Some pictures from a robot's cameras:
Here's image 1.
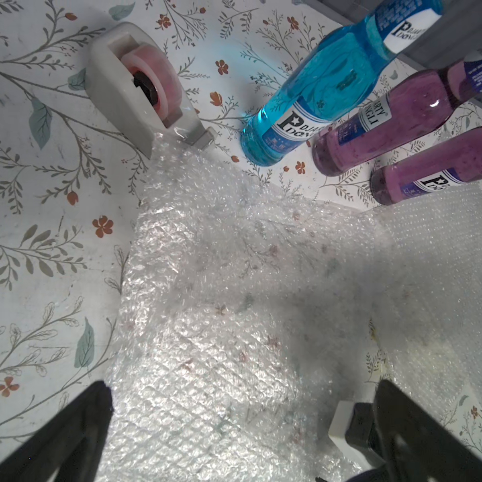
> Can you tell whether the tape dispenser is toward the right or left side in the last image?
left
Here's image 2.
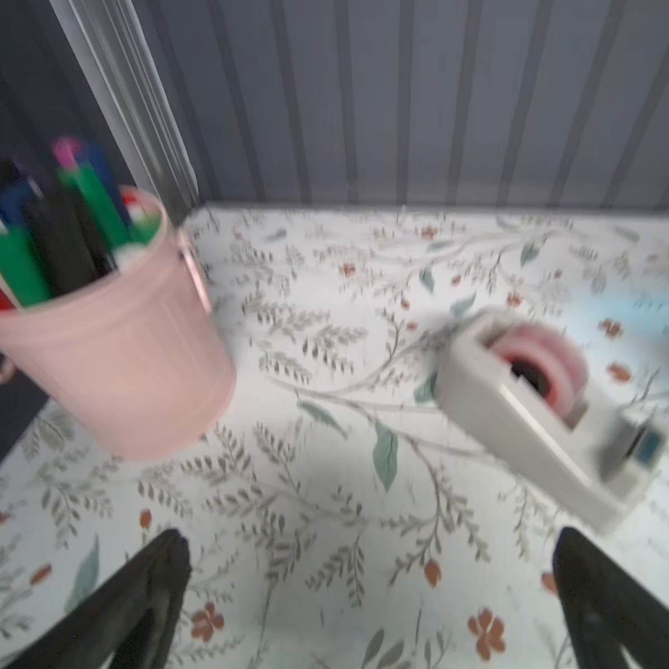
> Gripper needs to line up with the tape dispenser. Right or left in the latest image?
right
